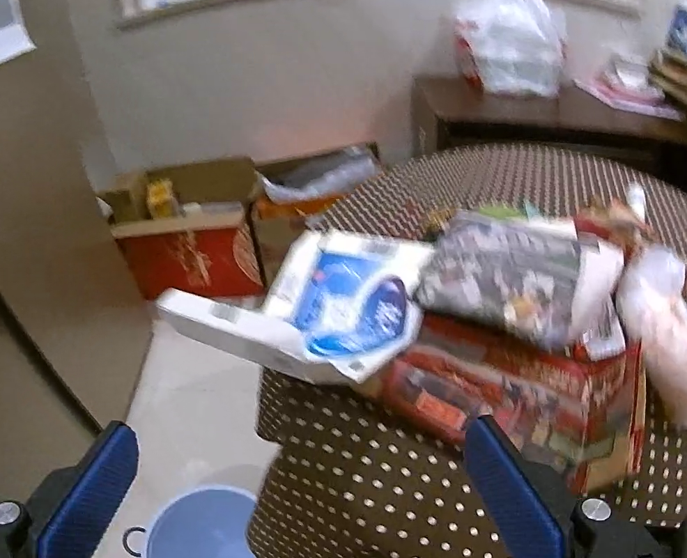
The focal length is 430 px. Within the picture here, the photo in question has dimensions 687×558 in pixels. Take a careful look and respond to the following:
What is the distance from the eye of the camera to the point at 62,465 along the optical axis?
73.7cm

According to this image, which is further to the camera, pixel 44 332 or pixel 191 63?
pixel 191 63

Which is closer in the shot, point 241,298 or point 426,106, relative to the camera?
point 426,106

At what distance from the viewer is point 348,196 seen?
1.490 ft

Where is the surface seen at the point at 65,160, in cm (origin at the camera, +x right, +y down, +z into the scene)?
(-64.9, -29.4, 83.5)

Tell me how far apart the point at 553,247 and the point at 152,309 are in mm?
1347

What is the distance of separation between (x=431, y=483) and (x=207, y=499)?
1.928 ft

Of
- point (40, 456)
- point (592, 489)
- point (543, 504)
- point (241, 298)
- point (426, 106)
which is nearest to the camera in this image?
point (543, 504)

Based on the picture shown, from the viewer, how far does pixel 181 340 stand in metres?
1.264

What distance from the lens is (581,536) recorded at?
64 millimetres

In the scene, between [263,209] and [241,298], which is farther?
[241,298]

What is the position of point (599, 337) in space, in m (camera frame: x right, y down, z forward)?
(0.186, 0.039, 0.268)

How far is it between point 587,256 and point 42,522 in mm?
315

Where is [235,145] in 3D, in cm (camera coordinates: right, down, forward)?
(-33.6, -43.0, 130.1)

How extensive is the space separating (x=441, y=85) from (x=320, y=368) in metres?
1.026

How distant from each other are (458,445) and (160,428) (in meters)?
1.021

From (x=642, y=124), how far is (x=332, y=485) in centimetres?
111.5

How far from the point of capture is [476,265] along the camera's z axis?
0.270 m

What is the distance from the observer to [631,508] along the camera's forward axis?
0.580 ft

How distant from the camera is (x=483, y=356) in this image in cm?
25.9

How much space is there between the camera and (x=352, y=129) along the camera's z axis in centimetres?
126.2

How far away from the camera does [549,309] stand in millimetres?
243

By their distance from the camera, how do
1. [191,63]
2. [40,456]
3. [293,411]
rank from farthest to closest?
[191,63]
[40,456]
[293,411]
